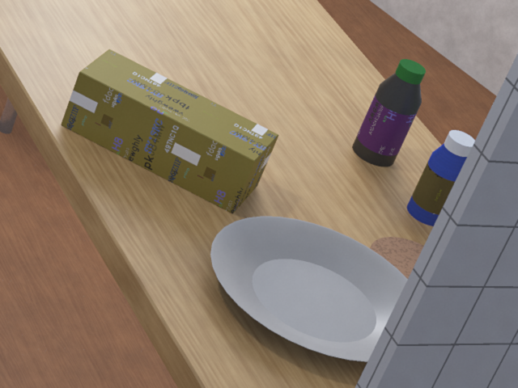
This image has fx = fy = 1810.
- How long would a straight line from the bottle at (390, 115) to the box at (169, 130) be? Use m.
- 0.29 m.
- Work out which of pixel (424, 106) and the plate at (307, 283) is closer to the camera.
- The plate at (307, 283).
- Based on this photo, what's the distance between pixel (265, 14) and the plate at (307, 283)? Use m.
- 0.58 m.
